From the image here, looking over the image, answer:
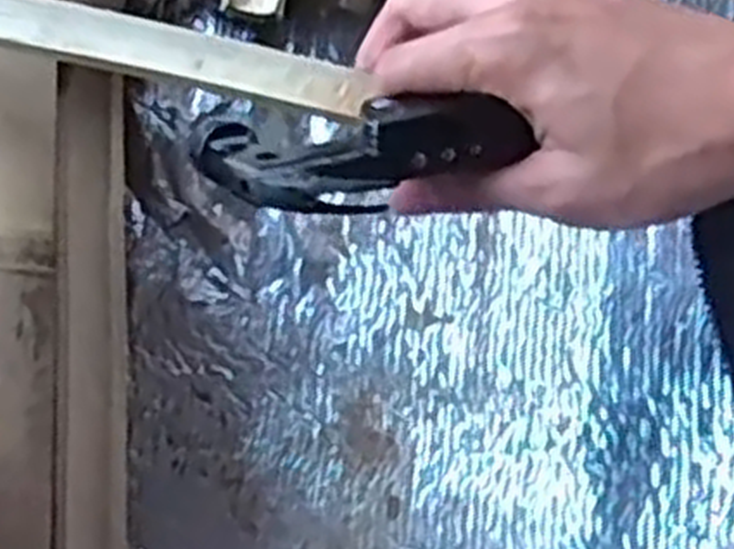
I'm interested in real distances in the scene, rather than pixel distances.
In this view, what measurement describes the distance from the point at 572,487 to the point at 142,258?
0.658ft

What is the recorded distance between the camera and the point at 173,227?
50.7cm

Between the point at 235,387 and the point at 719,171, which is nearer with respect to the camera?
the point at 719,171

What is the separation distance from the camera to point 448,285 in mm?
505

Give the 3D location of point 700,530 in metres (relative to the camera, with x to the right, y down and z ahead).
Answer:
(0.127, 0.098, 0.464)

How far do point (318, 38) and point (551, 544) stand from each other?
0.802 ft

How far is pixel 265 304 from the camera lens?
1.652 ft

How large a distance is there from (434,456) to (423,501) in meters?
0.019

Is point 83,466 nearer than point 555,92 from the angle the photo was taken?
No

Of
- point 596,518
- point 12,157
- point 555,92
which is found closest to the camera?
point 555,92

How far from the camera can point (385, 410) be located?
494 mm

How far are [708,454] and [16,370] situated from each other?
26.5 cm

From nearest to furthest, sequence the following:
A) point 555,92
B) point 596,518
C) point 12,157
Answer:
point 555,92 → point 12,157 → point 596,518

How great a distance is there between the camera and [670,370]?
19.00 inches

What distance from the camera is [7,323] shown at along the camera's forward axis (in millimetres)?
395

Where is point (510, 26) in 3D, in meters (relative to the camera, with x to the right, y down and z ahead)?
(0.043, -0.075, 0.360)

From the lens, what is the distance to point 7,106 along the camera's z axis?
1.366ft

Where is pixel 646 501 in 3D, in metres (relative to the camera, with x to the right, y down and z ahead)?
(0.108, 0.088, 0.470)

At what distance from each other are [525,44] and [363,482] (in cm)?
20.7

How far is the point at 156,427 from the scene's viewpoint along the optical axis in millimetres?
484

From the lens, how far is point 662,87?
1.158 ft

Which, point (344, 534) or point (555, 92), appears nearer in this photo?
point (555, 92)

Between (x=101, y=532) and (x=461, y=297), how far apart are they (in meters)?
0.175
